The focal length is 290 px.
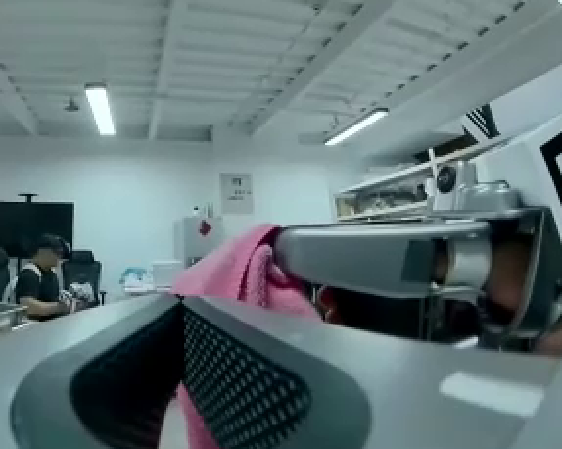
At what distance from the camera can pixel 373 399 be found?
65 mm

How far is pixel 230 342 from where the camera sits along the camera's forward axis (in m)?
0.091

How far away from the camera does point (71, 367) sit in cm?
5.9

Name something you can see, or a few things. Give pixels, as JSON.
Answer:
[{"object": "cloth", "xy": [235, 261]}]

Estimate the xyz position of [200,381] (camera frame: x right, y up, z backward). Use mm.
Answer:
(-26, -59, -105)

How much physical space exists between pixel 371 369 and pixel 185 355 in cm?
6.7

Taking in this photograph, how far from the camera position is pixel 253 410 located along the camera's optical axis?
8.4 centimetres

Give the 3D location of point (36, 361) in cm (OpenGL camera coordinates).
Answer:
(-5.7, -3.9, -5.7)

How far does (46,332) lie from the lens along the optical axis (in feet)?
0.226

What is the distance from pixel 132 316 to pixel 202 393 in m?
0.040

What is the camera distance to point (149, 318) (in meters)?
0.093

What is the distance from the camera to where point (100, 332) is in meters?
0.077

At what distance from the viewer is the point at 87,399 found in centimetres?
6.1
